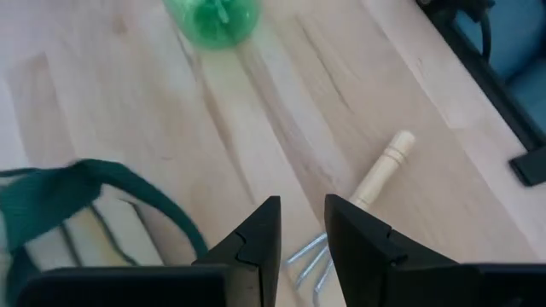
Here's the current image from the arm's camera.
| the mini rake seen at column 376, row 178 depth value | 22.8 centimetres |
| depth separation pixel column 59, row 270 to pixel column 222, row 95 | 23.1 centimetres |
| pixel column 264, row 54 observed depth | 27.3 centimetres |
| pixel column 264, row 54 → pixel column 171, row 123 length | 11.3 centimetres |
| pixel column 168, row 249 depth value | 23.7 centimetres |
| pixel column 171, row 123 camera range | 26.6 centimetres |
